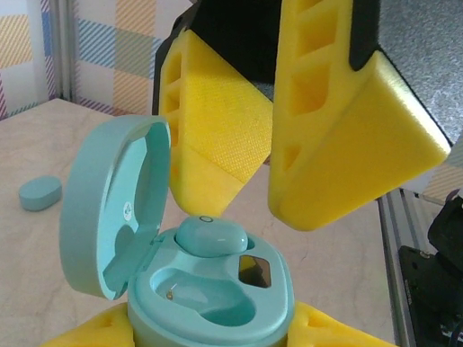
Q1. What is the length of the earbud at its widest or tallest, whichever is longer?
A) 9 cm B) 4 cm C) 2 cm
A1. C

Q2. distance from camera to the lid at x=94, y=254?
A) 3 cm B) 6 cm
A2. B

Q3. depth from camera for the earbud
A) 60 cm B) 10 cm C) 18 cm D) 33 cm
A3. B

